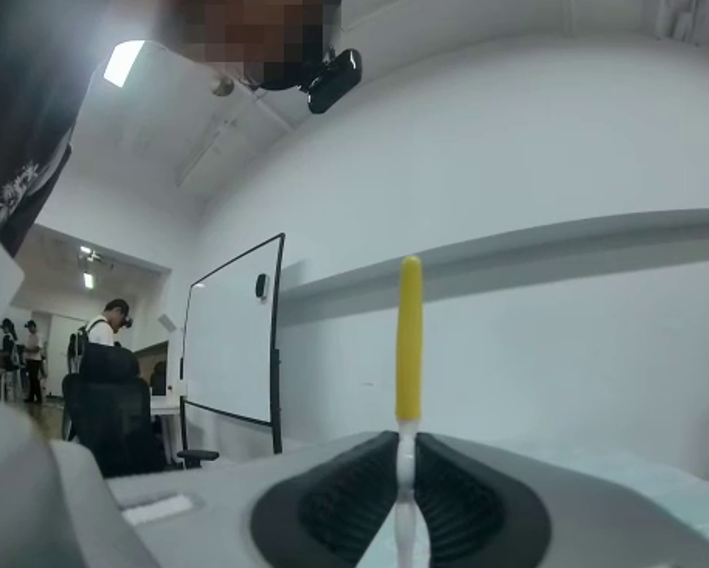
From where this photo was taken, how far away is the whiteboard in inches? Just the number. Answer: 48.9
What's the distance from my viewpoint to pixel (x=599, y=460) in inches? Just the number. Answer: 14.9
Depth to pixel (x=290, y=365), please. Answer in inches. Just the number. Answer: 53.6
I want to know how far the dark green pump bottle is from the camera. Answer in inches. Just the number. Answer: Dark green pump bottle not visible
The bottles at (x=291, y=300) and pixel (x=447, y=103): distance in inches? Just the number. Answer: Not in view
